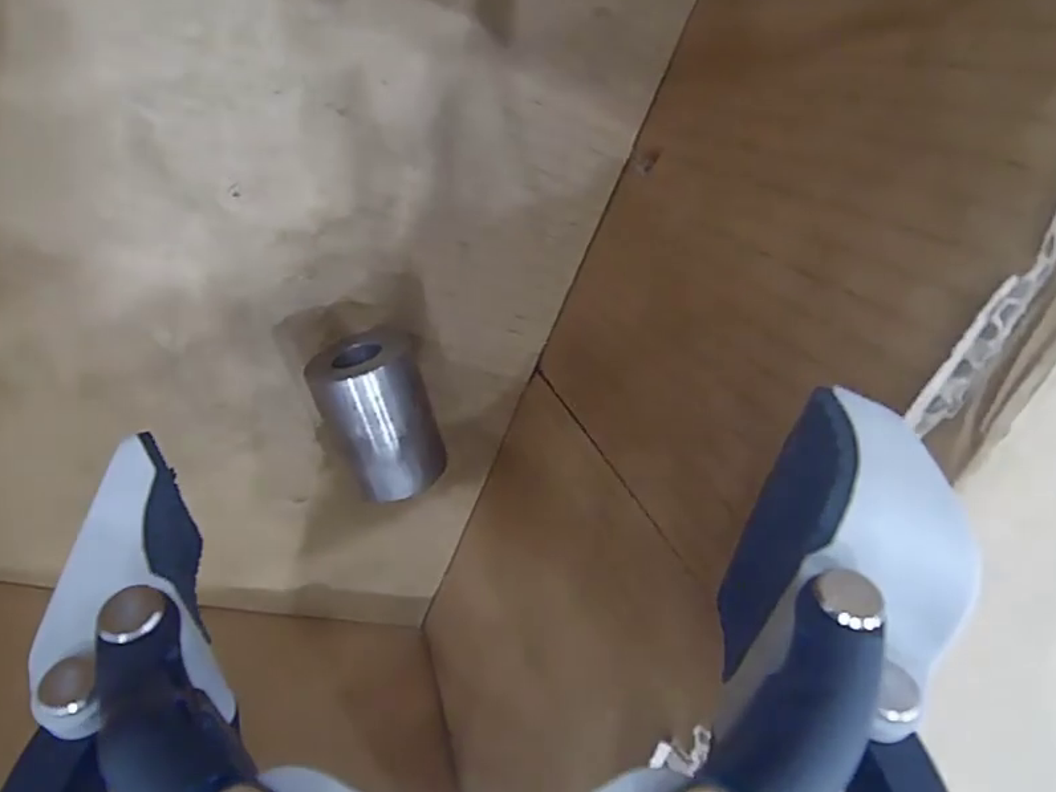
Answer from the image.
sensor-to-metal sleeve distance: 214 mm
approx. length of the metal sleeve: 59 mm
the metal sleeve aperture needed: 34 mm
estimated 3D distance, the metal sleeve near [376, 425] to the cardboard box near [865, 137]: 161 mm
